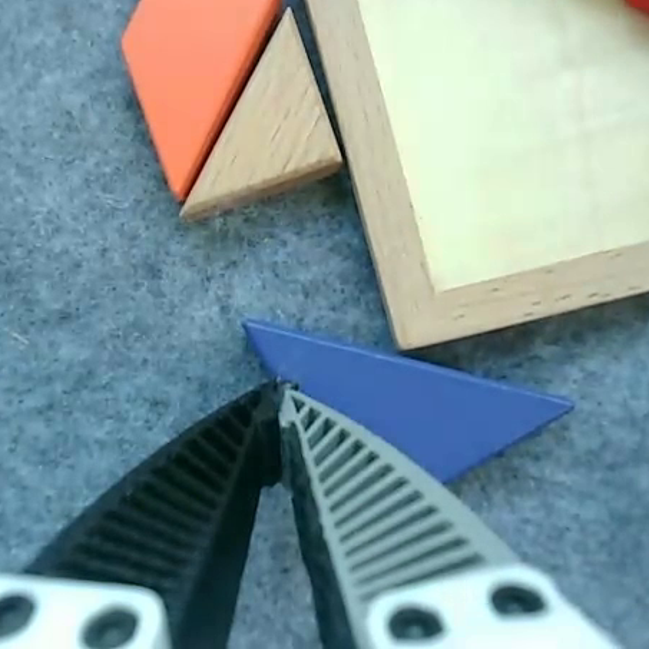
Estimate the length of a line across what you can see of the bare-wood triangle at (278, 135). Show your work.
Actual span ~ 2.4 cm
Opposite edges: (232, 111), (339, 168)
Span in pixels = sqrt((339 - 232)**2 + (168 - 111)**2) = 121 px
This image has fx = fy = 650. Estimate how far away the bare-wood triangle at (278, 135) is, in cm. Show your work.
Depth = focal length * actual span / span in pixels = 650 * 2.4 / 121 = 12.9 cm
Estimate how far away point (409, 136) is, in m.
0.132
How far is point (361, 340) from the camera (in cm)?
13.2
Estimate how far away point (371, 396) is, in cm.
12.2
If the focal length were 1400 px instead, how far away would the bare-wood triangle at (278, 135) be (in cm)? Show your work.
Depth = focal length * actual span / span in pixels = 1400 * 2.4 / 121 = 27.8 cm
